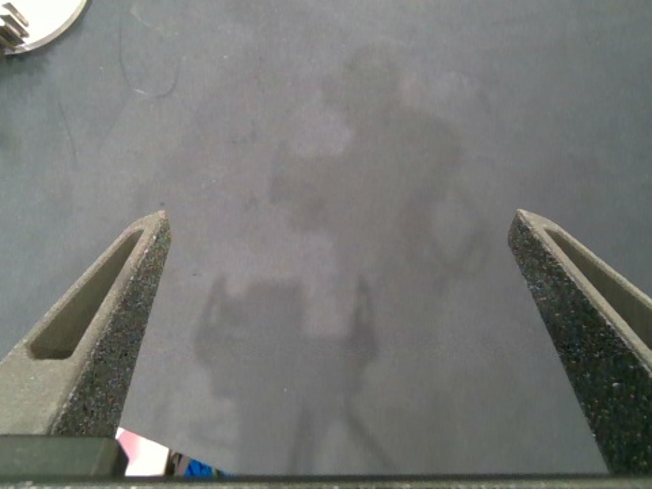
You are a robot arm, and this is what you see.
distance from camera to the spot at (52,79)?
Options: 53.5cm | 31.2cm | 18.2cm
=> 31.2cm
Is the spot at (413,232) less than 80cm out from the lens?
Options: No | Yes
=> Yes
Tell me the distance between the spot at (419,386) and the spot at (413,232).
Options: 24.6cm | 11.6cm | 52.0cm
=> 11.6cm
What's the camera depth reading for the spot at (345,261)?
Options: 33.4cm | 13.3cm | 21.1cm
=> 33.4cm
what is distance of the spot at (493,465) to the camera
Options: 74.2cm | 161.8cm | 34.0cm
=> 34.0cm
How much more distant from the viewpoint is the spot at (419,386) than the spot at (643,405)?
Options: 6.8cm | 3.5cm | 25.7cm | 13.2cm
=> 25.7cm
Calculate the distance from the spot at (345,261) to the spot at (79,325).
Options: 47.1cm | 25.7cm
=> 25.7cm
